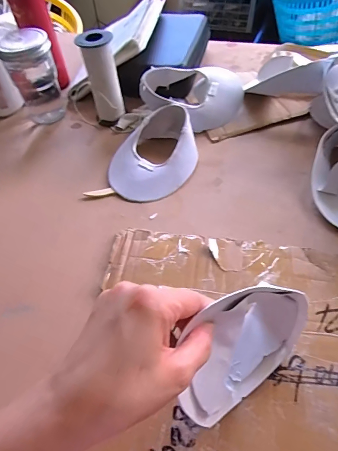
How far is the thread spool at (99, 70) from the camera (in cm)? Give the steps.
Endpoints: (89, 30), (117, 121)
Physical span ≈ 16.3 cm
Span in the image = √((117 − 89)² + (121 − 30)²) = 95 px
Focal length ≈ 340 px
Depth = focal length × physical span / span in the image = 340 × 16.3 / 95 = 58.3 cm
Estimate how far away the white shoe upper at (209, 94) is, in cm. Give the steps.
Endpoints: (139, 92), (244, 92)
Physical span ≈ 18.1 cm
Span in the image = 244 − 139 = 105 px
Depth = focal length × physical span / span in the image = 340 × 18.1 / 105 = 58.6 cm
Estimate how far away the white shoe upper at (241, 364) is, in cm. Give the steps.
Endpoints: (182, 410), (301, 291)
Physical span ≈ 14.1 cm
Span in the image = √((301 − 182)² + (410 − 291)²) = 168 px
Depth = focal length × physical span / span in the image = 340 × 14.1 / 168 = 28.5 cm
